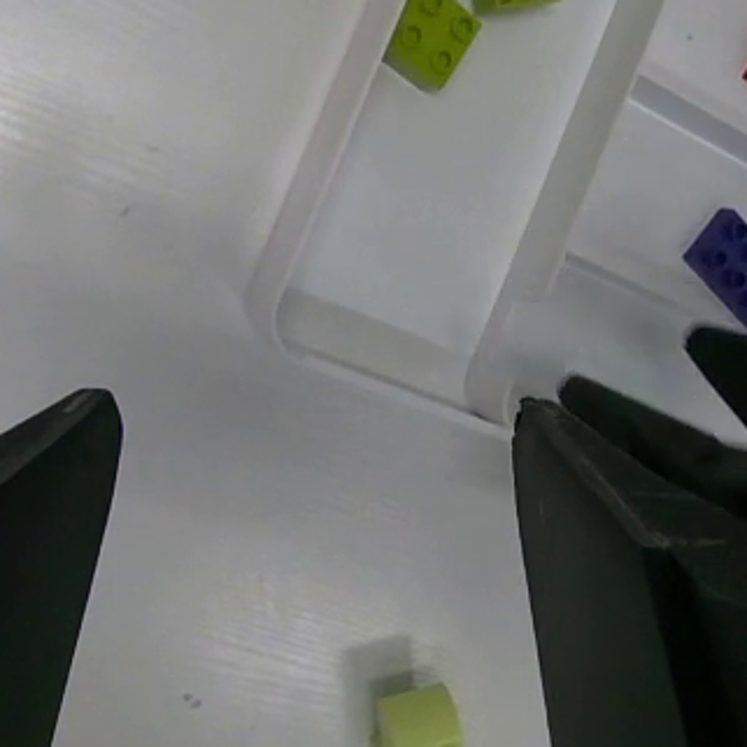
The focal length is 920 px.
### If the photo were rotated 90 degrees counterclockwise, would the purple brick at (727, 254) appear above or below the yellow-green lego at (417, 743)?
Above.

### In a list sorted by increasing x-coordinate, would an object exactly at the image centre come after or before the purple brick at (727, 254)?
Before.

### Which is nearer to bumping into the bottom border of the picture: the yellow-green lego at (417, 743) or the purple brick at (727, 254)?
The yellow-green lego.

